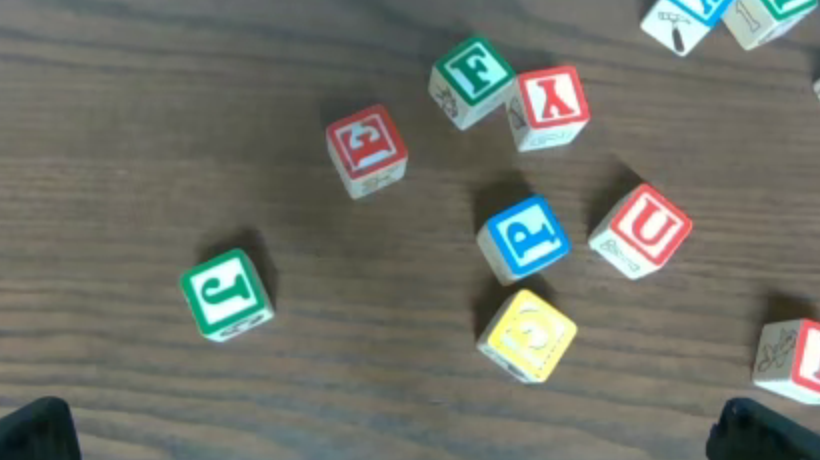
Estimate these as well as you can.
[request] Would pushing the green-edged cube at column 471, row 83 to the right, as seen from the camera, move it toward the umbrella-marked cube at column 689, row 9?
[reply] yes
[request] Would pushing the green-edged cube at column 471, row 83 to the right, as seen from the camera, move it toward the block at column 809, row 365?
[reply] yes
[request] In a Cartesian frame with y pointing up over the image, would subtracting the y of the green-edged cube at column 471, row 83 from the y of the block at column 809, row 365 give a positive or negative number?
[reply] negative
